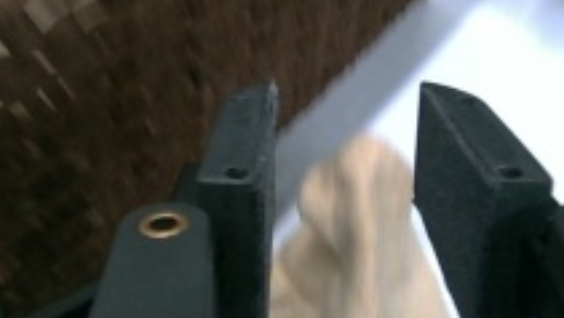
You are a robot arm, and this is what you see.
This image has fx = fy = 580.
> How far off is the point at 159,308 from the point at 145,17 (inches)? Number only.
3.4
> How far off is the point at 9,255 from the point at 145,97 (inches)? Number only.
1.9
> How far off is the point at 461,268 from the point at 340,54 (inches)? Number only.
6.8
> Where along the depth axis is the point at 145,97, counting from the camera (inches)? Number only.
5.8
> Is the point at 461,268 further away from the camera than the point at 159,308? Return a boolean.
true
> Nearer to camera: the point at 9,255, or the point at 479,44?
point at 9,255
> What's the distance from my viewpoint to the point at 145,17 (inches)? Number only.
5.0
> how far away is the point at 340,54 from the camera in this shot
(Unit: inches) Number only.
9.8
